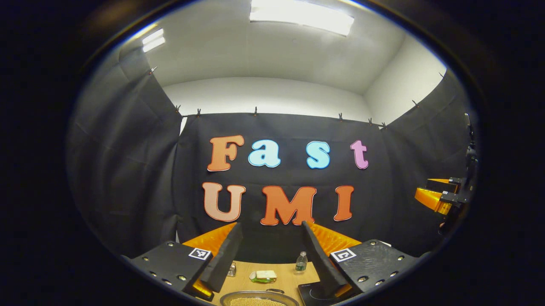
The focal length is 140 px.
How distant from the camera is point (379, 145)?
85.9 cm

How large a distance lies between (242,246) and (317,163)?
84.0 cm

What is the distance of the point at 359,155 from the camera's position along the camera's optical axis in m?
0.88

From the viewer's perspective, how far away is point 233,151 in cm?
91.6

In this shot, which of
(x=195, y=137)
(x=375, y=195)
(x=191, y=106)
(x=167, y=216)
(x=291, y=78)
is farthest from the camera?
(x=291, y=78)

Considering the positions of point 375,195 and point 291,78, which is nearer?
point 375,195

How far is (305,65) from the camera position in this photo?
5.496 feet

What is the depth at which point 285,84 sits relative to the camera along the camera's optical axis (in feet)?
7.01

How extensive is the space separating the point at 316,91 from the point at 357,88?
2.709ft

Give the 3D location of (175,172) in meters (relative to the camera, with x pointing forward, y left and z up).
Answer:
(0.823, 0.717, -0.143)

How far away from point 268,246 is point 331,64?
261.7 centimetres

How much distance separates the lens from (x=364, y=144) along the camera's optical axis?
91.1 centimetres

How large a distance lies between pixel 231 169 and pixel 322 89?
236.7 cm

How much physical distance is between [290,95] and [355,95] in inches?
55.46

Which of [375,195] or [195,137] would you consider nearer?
[375,195]

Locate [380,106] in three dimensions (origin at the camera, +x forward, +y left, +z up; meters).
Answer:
(1.695, -1.913, 0.996)

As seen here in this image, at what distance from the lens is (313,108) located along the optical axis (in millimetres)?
2034

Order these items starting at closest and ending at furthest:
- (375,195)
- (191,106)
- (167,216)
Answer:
(167,216), (375,195), (191,106)

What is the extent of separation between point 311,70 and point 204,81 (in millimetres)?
1888

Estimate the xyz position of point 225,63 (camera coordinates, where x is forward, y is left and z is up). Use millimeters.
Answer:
(1635, 755, 1683)

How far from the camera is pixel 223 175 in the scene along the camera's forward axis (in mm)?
863

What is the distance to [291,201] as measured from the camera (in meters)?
0.81

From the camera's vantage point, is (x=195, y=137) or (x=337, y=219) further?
(x=195, y=137)
